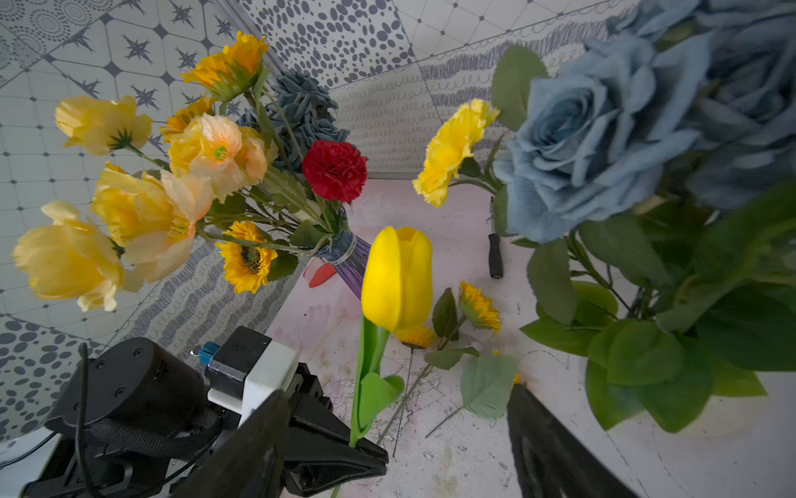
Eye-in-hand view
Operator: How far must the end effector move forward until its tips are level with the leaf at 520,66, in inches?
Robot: Around 5.7 in to go.
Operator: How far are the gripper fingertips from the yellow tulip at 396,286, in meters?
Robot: Estimated at 0.042 m.
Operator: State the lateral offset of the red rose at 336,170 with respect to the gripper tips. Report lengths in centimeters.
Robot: That's 6.7 cm left.
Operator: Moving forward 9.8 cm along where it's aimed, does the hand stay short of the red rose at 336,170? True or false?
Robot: True
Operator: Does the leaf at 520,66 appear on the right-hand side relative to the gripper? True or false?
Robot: True
